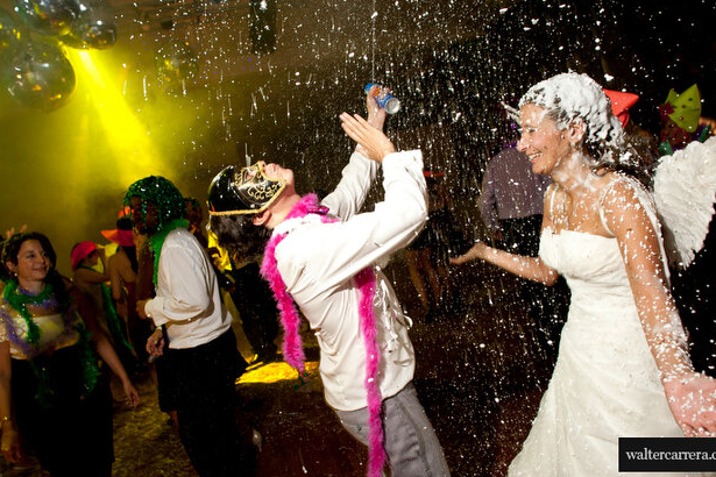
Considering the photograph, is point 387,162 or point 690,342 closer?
point 387,162

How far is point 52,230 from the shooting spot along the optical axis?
10954 mm

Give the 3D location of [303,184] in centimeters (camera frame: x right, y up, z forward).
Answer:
(-141, 139, 1139)

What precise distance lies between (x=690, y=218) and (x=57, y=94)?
6.32m

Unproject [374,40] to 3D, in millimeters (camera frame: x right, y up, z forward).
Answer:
(376, 4653, 10403)

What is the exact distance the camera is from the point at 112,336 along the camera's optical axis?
5.96m

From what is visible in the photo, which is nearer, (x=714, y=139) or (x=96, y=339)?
(x=714, y=139)

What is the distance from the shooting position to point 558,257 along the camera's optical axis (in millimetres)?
1990

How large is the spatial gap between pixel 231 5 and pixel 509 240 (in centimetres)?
730

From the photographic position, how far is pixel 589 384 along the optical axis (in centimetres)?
185

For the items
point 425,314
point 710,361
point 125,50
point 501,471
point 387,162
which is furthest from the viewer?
point 125,50

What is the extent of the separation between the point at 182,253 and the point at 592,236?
2.23 m

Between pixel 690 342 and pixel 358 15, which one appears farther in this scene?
pixel 358 15

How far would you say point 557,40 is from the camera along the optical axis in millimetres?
7616

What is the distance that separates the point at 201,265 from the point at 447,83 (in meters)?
9.23

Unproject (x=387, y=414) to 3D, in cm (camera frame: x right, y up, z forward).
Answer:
(12, -74, 188)

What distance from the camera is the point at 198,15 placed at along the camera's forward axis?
845cm

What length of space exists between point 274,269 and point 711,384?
1.53 meters

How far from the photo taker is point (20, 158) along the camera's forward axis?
34.7 ft

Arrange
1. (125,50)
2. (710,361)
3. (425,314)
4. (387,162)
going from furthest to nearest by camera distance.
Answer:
1. (125,50)
2. (425,314)
3. (710,361)
4. (387,162)

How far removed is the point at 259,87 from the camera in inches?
430

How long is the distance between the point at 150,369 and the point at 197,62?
5.90 meters

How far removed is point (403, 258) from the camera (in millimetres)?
11345
